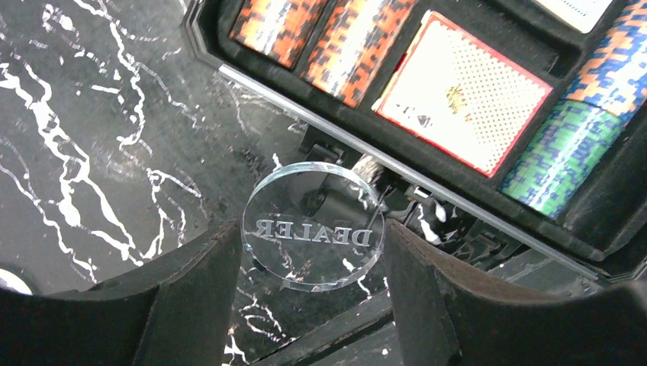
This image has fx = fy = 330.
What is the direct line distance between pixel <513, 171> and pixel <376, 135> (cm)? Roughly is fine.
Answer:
The straight-line distance between pixel <513, 171> and pixel <376, 135> is 10 centimetres.
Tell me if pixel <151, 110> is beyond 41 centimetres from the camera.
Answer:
No.
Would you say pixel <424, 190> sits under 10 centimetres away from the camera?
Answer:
No.
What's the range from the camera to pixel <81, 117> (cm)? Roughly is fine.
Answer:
The distance from the camera to pixel <81, 117> is 23 centimetres.
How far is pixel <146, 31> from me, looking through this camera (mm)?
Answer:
Looking through the camera, pixel <146, 31> is about 213 millimetres away.
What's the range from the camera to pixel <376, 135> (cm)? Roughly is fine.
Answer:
From the viewpoint of this photo, pixel <376, 135> is 19 centimetres away.
